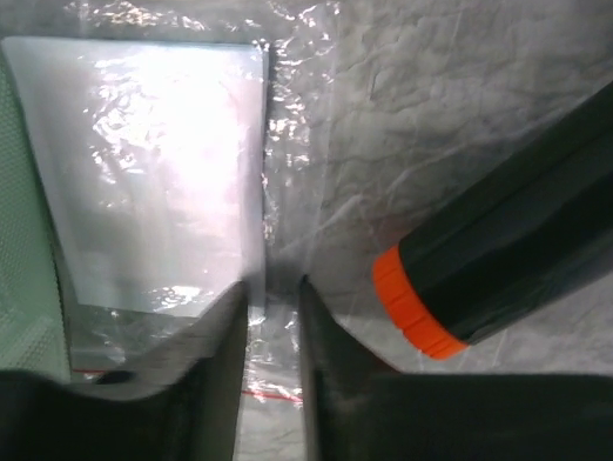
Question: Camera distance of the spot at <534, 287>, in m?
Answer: The depth is 0.106 m.

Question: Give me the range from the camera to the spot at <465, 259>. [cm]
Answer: Somewhere near 10.8 cm.

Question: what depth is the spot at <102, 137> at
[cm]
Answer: Roughly 13.2 cm from the viewpoint.

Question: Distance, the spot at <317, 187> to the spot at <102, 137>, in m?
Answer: I get 0.064 m.

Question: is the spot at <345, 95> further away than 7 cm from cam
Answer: yes

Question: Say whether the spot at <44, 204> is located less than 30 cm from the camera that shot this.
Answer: yes

